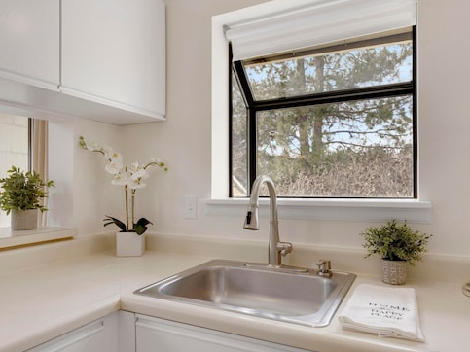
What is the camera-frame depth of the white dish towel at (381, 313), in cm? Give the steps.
Edge pixels: (338, 318), (422, 330)
Actual size across the line of sight ≈ 21.2 cm
Size in the image = √((422 − 338)² + (330 − 318)²) = 85 px
Focal length ≈ 340 px
Distance from the camera = focal length × actual size / size in the image = 340 × 21.2 / 85 = 84.8 cm
